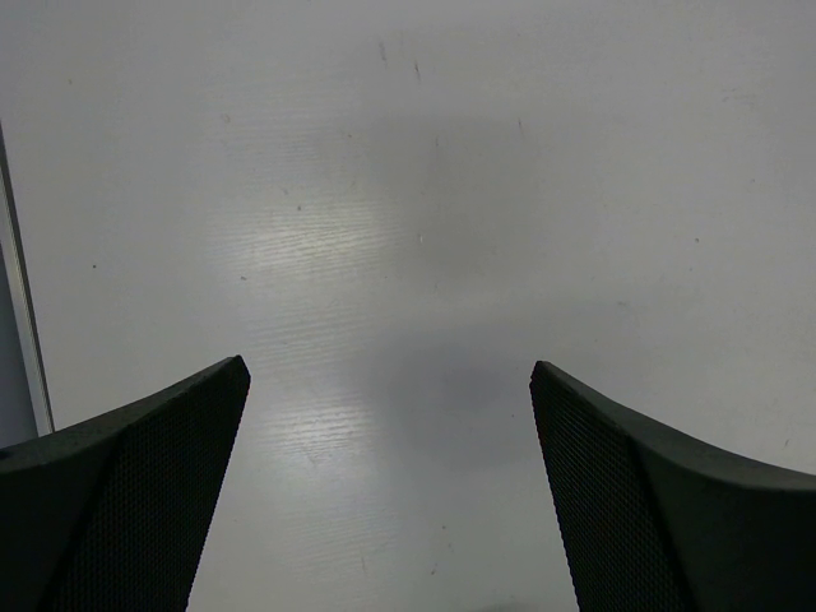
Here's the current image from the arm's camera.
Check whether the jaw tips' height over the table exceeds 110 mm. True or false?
True.
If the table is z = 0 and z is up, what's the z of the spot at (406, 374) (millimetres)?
It's 0 mm up.
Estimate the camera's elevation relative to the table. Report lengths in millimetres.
It's 369 mm up.
